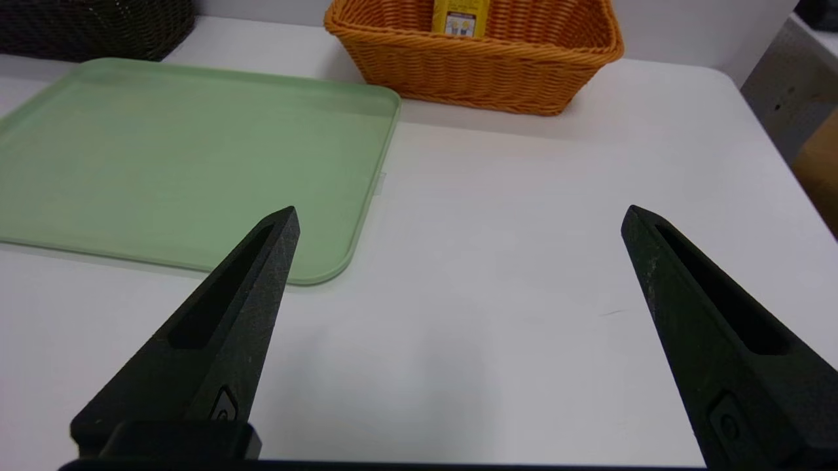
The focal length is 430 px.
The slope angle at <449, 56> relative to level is 55°.
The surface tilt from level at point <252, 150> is 1°.
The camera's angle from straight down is 41°.
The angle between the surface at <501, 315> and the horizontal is 0°.
